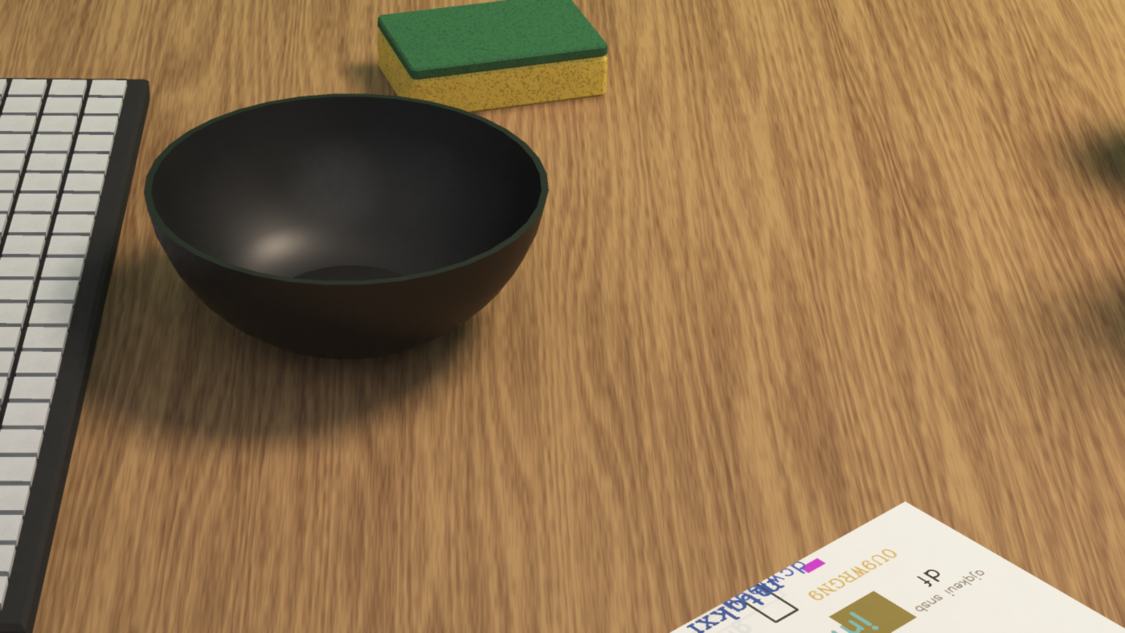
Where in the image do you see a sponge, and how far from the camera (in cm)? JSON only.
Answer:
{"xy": [493, 54], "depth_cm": 134.4}

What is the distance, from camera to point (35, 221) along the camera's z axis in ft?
3.987

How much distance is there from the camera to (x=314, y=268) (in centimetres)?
121.1

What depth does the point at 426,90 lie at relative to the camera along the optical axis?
1.335 metres

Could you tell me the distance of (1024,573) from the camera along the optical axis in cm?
103.8

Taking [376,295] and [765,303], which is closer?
[376,295]

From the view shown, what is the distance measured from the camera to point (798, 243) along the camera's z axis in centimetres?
124.9

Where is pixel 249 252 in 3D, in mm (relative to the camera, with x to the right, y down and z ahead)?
(-135, -28, 1205)

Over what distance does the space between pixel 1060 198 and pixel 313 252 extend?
1.138ft

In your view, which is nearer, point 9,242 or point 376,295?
point 376,295

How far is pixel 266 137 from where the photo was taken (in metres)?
1.219

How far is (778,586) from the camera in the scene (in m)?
1.027

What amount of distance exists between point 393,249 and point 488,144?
63 mm

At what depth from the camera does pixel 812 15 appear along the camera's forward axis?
4.781ft

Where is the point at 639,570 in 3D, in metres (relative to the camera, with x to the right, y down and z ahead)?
(0.028, 0.094, 1.034)

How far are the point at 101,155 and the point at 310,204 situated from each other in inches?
4.34

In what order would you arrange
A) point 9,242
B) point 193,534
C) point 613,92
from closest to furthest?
1. point 193,534
2. point 9,242
3. point 613,92

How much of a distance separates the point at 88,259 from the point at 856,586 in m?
0.373
